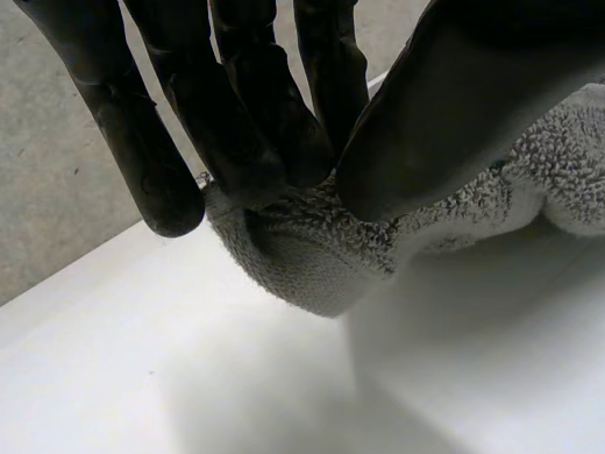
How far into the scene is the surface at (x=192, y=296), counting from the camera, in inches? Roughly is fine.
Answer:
approx. 17 in
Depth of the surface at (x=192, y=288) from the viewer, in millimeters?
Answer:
approx. 441 mm
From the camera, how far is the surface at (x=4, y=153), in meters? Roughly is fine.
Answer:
approx. 0.56 m
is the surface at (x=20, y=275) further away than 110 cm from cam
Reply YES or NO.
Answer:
NO
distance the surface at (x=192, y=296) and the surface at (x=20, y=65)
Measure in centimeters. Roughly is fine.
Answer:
approx. 37 cm
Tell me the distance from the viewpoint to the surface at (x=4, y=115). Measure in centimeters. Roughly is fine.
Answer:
approx. 55 cm
